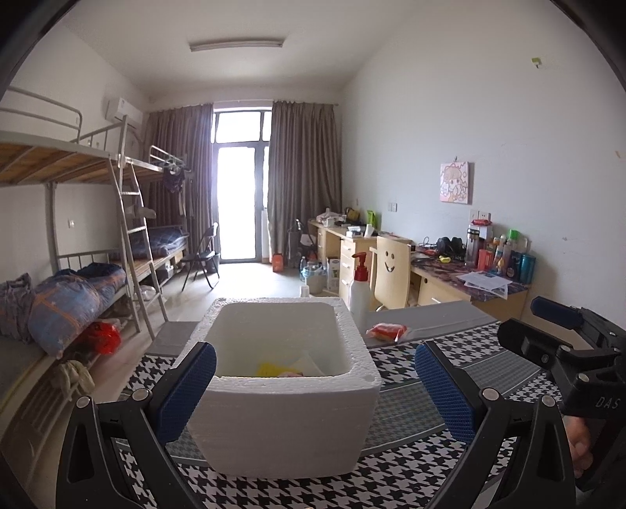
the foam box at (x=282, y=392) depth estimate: 6 in
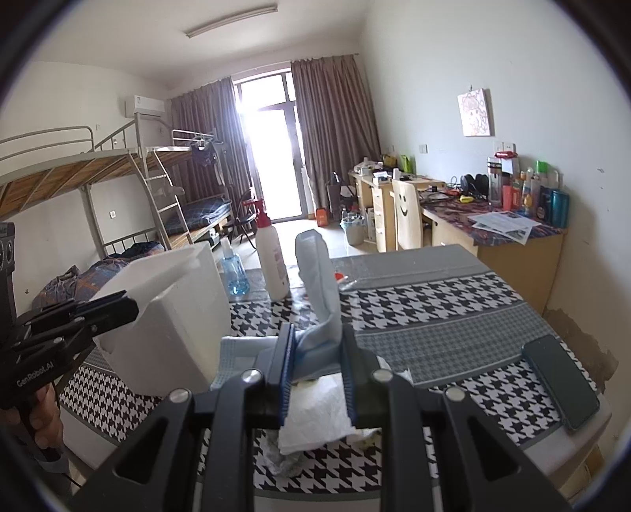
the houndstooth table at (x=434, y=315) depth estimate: 14 in
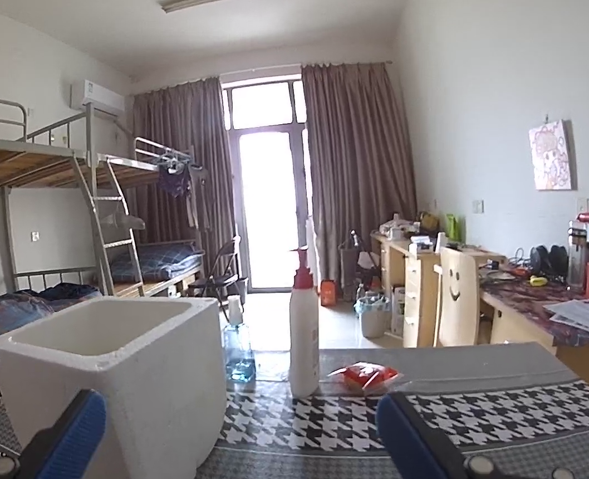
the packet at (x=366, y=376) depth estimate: 17 in
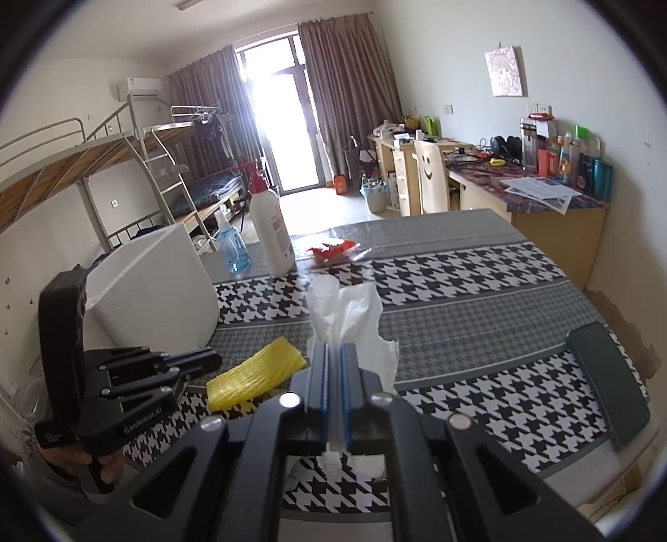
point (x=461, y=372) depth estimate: 9 in
